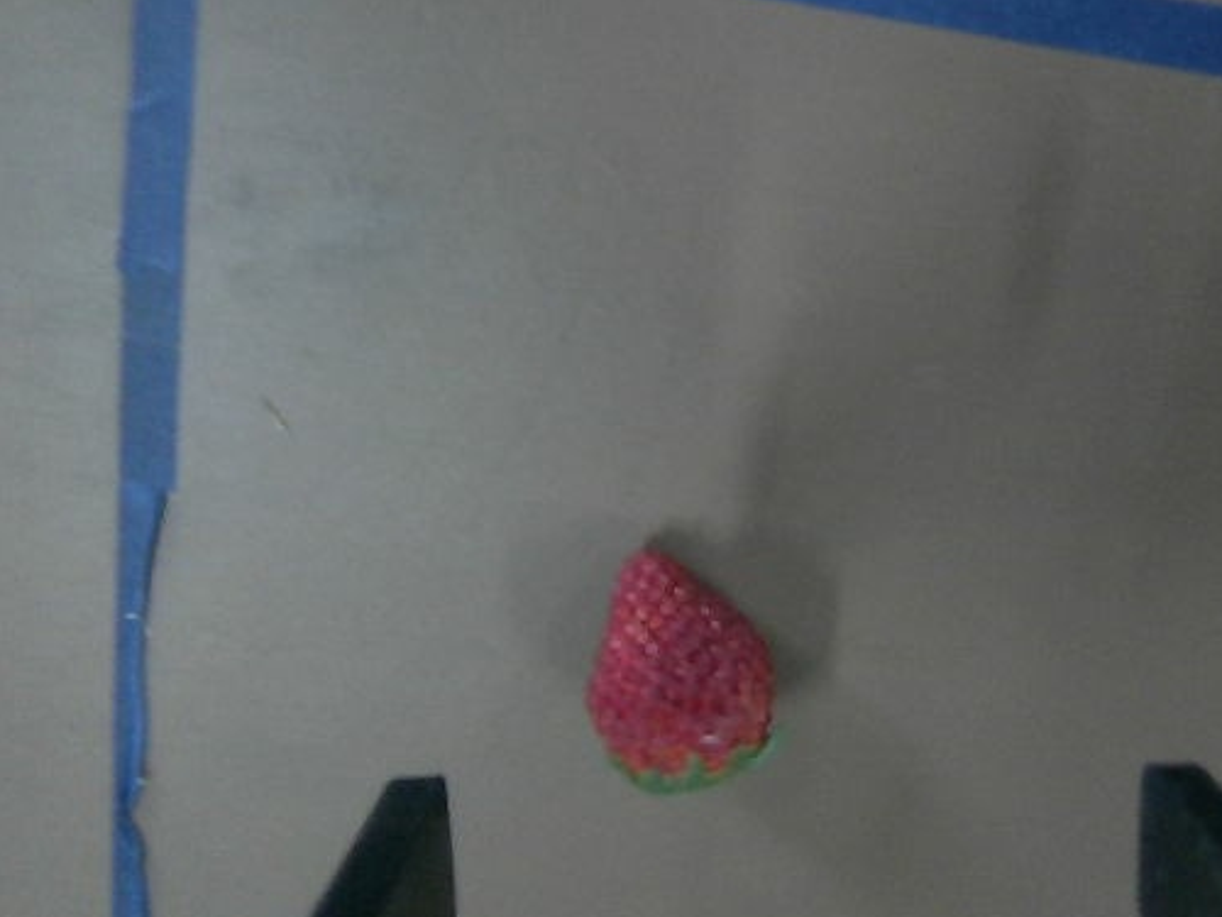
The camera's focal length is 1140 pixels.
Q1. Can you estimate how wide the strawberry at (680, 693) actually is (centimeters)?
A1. Maybe 2.9 cm.

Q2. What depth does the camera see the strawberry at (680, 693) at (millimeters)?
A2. I'd say 178 mm.

